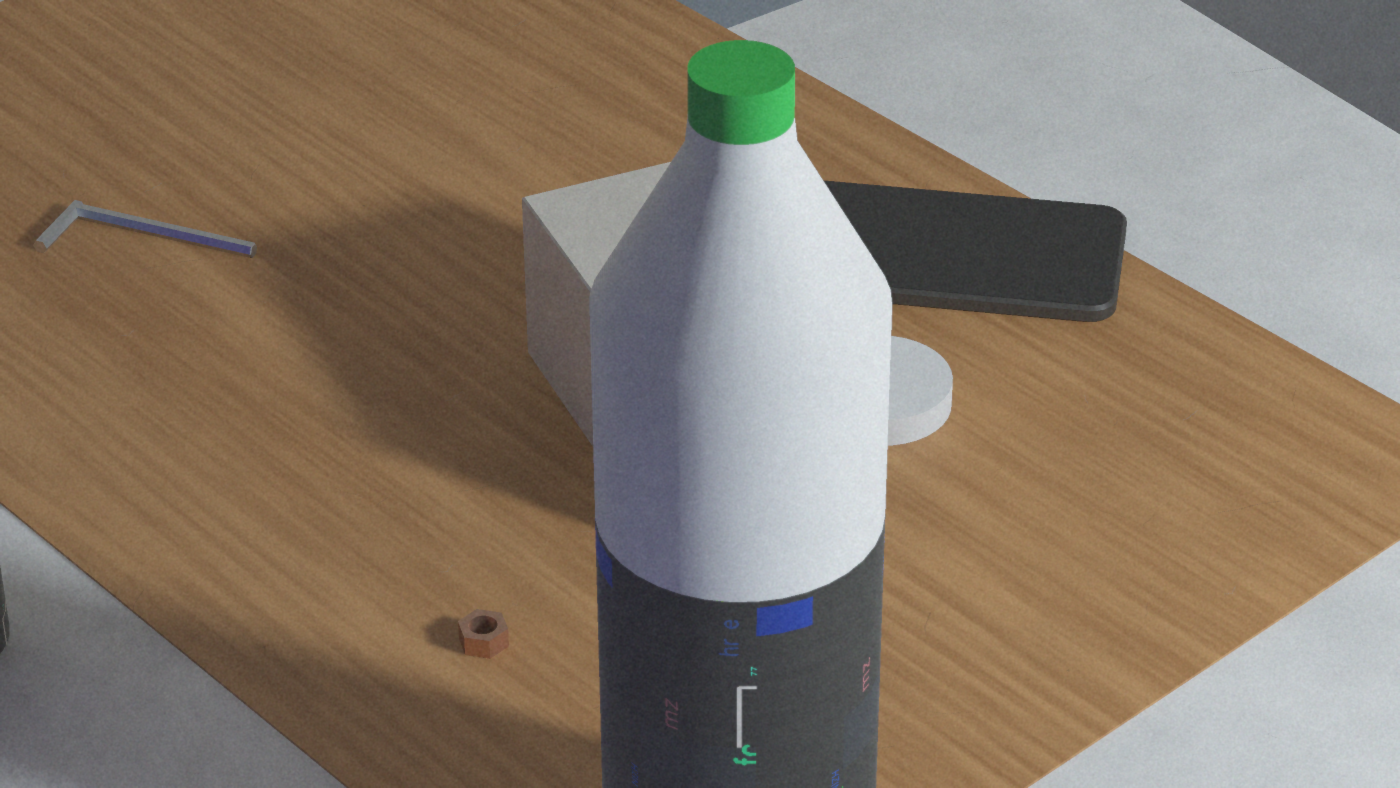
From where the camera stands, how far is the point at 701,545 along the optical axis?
1.05 m

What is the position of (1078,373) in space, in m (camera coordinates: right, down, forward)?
(0.148, -0.008, 1.412)

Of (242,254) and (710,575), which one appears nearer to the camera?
(710,575)

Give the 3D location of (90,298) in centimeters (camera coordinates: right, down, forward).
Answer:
(-24.6, -3.9, 145.6)

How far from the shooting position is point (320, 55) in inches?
63.33

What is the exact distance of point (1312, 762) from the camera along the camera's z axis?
1232mm

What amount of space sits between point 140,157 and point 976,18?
0.38 metres

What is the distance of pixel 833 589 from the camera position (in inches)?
42.02

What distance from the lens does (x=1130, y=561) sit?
1.32 m

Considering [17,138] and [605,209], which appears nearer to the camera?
[605,209]

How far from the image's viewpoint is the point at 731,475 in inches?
40.56

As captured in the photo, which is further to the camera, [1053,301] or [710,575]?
[1053,301]

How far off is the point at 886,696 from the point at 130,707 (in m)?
0.26

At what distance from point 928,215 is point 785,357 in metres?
0.48

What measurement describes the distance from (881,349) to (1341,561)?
13.51 inches

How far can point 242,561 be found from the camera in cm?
132.0

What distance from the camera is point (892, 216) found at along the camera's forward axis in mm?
1487
